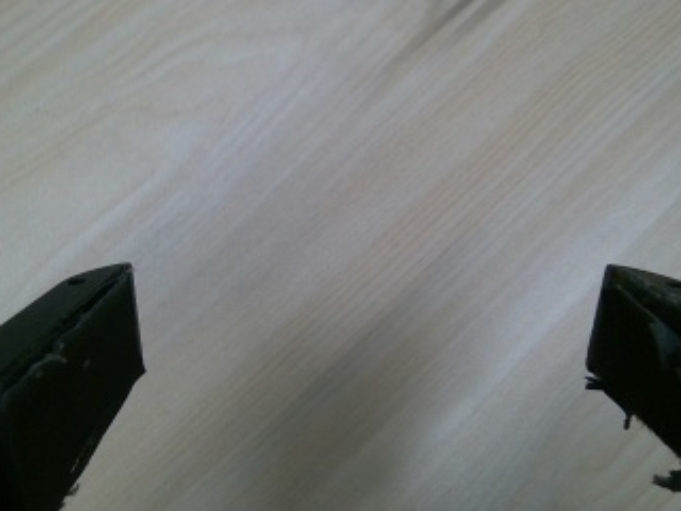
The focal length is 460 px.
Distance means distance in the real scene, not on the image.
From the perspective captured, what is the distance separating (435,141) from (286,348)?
85 mm

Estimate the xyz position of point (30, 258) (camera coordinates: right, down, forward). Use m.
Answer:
(-0.104, 0.001, 0.151)

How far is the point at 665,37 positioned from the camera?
0.167 m

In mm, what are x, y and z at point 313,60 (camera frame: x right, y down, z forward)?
(-10, -69, 163)

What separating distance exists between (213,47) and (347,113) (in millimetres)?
54

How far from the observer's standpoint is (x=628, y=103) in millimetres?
162

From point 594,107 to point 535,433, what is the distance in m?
0.111

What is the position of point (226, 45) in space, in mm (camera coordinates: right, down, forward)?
(-41, -75, 163)

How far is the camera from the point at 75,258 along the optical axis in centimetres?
15.1

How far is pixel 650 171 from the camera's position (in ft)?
0.518

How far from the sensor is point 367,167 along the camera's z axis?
15.7 centimetres

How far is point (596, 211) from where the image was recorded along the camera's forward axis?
0.158 m

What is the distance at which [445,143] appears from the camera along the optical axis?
0.159 m

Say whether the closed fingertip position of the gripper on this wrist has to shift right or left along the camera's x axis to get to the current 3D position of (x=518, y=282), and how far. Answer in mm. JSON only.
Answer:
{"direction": "right", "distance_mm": 53}

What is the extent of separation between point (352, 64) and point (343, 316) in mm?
88

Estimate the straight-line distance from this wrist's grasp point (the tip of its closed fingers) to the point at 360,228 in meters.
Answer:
0.043

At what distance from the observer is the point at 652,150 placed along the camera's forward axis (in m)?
0.159

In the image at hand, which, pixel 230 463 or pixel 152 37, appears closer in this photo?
pixel 230 463

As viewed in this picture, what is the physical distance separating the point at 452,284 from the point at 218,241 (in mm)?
79

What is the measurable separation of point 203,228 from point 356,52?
0.269 ft

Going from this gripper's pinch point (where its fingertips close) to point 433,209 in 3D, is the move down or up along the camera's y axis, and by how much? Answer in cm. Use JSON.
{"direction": "up", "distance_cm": 2.3}

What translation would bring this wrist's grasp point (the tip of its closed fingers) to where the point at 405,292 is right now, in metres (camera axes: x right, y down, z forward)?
(0.016, 0.004, 0.036)

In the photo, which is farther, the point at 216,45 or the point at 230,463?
the point at 216,45

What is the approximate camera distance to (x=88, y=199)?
155 millimetres
